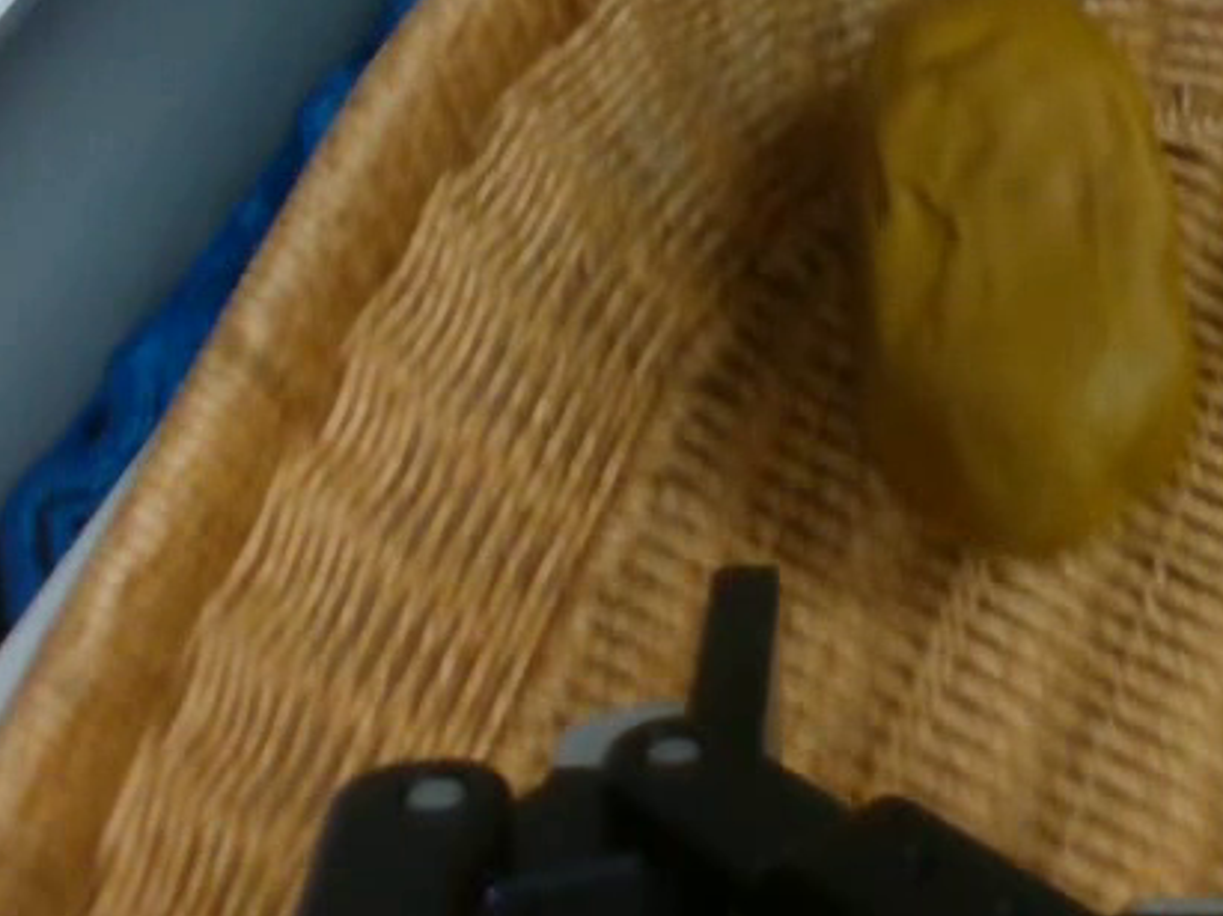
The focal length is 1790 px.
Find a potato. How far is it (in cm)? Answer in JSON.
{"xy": [1022, 272], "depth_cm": 26.2}
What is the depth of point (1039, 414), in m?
0.258
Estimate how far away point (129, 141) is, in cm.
58.0
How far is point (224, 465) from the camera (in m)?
0.244
